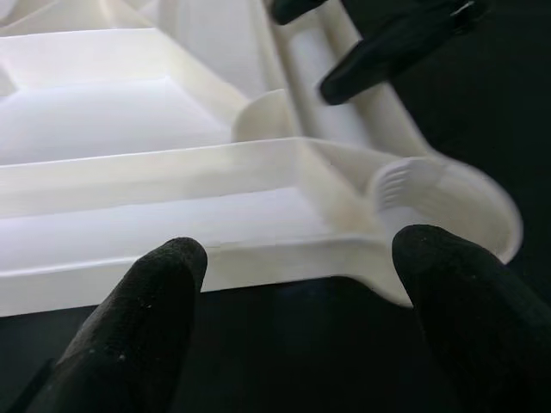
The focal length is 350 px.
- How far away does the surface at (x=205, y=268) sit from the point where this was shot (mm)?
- 103 mm.
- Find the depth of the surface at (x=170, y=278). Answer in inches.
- 3 in.
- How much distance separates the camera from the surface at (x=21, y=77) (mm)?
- 227 mm.
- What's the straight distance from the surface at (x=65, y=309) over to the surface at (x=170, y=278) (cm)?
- 11 cm.
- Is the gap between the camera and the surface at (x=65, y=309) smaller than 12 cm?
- No.
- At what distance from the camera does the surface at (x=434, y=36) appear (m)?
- 0.16 m.
